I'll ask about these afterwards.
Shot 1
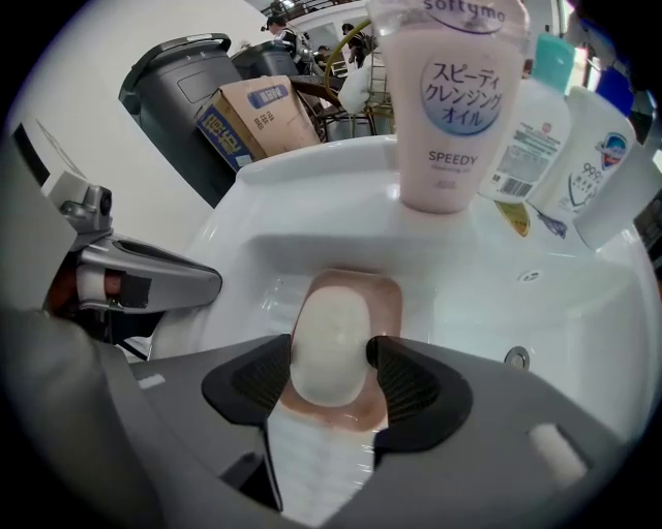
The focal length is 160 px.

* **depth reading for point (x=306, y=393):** 3.7 inches.
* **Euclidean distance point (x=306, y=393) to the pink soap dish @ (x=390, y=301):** 3.7 inches.
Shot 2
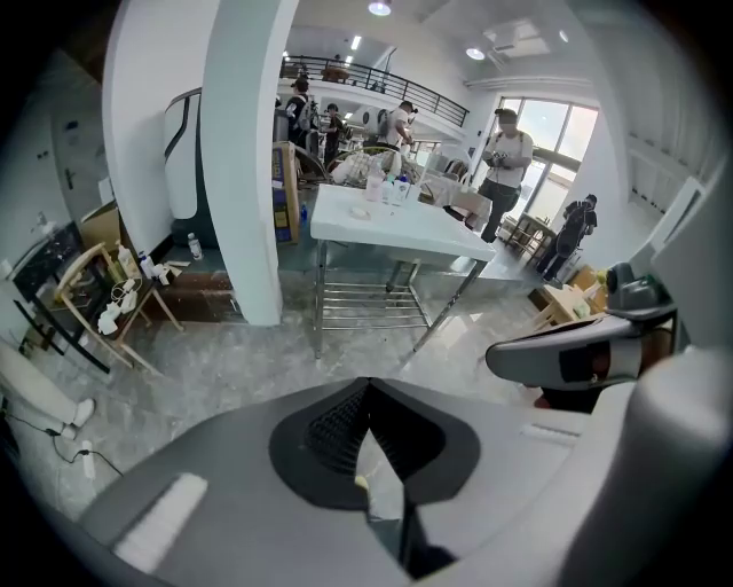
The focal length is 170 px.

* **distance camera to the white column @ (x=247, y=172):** 18.6 inches.
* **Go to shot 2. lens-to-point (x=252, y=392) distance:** 29.5 inches.
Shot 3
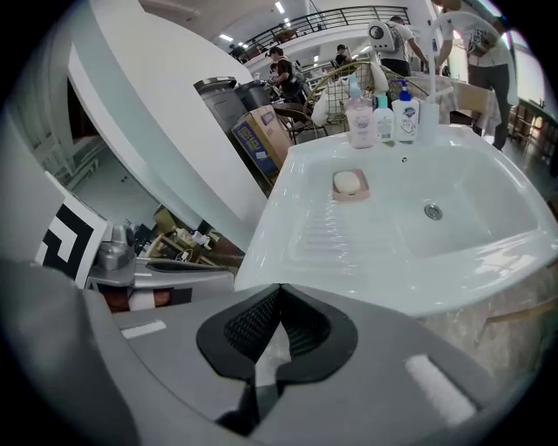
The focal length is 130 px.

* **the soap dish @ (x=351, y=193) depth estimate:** 10.7 inches.
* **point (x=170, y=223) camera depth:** 46.3 inches.
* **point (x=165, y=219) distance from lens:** 46.8 inches.
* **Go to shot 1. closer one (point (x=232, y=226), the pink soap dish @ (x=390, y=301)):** The pink soap dish @ (x=390, y=301).
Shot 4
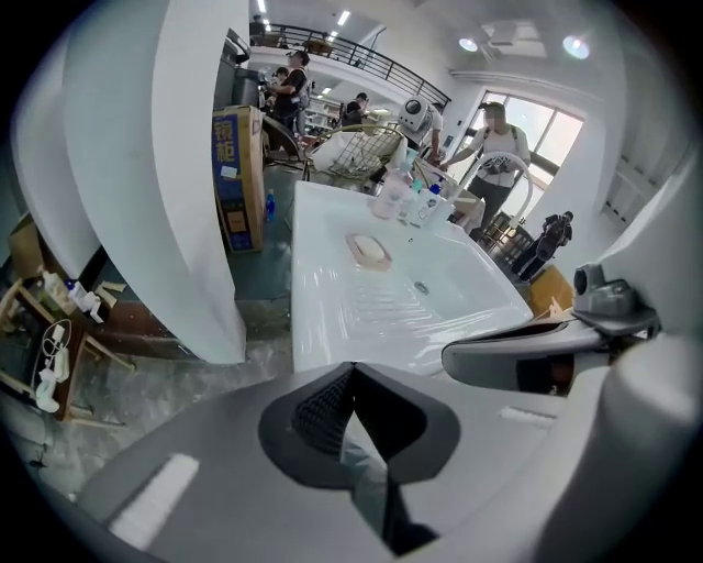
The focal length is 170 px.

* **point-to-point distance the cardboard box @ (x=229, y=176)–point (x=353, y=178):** 24.3 inches.
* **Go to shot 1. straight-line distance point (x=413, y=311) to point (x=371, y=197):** 4.1 inches.
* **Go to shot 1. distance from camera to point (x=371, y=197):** 5.0 inches.
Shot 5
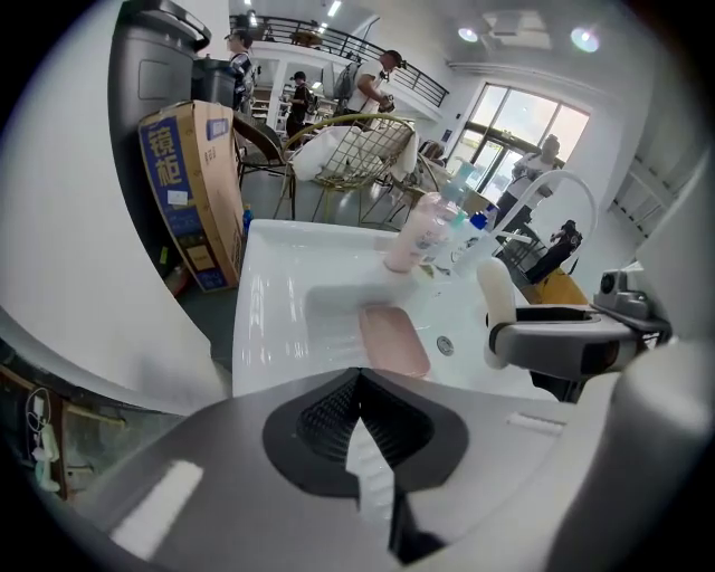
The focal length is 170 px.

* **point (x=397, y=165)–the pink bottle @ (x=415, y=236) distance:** 22.9 inches.
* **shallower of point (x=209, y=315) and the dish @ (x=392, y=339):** The dish @ (x=392, y=339).
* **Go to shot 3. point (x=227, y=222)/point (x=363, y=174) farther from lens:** Point (x=227, y=222).
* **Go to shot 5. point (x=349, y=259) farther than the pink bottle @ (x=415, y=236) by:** 1.5 inches.
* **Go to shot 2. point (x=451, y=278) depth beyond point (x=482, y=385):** 14.7 inches.
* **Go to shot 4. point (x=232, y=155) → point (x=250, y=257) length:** 20.0 inches.
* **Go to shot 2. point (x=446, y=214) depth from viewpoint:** 34.1 inches.
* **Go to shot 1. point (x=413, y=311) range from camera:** 4.8 inches.
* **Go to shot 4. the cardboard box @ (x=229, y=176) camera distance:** 20.1 inches.
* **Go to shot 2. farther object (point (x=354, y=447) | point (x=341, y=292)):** Point (x=341, y=292).
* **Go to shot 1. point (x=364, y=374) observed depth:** 4.1 inches.
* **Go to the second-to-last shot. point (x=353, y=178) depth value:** 33.0 inches.
